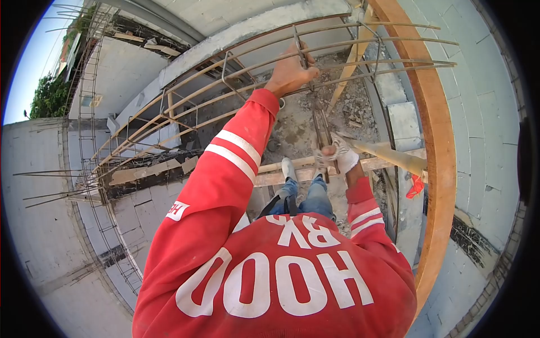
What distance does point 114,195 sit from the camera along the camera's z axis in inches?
35.10

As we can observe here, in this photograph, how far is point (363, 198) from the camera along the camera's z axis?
412 millimetres

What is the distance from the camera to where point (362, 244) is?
1.153 ft

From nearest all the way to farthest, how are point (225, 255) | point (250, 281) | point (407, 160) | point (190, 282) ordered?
point (190, 282) → point (250, 281) → point (225, 255) → point (407, 160)

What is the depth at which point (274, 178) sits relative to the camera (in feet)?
4.98

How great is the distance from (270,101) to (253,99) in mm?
32

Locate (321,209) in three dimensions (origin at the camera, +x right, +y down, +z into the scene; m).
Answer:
(0.199, 0.173, 0.587)

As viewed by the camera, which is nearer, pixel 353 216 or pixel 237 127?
pixel 237 127

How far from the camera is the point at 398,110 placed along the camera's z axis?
1142 mm

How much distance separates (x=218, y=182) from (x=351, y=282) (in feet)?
0.87

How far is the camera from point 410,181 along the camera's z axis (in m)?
1.14

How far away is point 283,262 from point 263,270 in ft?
0.15

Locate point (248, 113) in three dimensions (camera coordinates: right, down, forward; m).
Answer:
(-0.034, -0.090, 0.311)

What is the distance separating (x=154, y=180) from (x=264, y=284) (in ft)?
4.84

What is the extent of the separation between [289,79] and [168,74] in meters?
2.12

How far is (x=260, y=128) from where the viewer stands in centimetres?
32.0

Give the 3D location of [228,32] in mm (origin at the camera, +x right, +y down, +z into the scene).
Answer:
(-419, -1412, 1461)

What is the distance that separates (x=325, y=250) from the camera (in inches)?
11.07

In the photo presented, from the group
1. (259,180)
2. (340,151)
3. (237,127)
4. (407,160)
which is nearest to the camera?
(237,127)

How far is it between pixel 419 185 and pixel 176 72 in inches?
111.69

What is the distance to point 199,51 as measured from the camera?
157.1 centimetres

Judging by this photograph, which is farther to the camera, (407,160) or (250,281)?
(407,160)

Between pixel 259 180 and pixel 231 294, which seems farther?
pixel 259 180
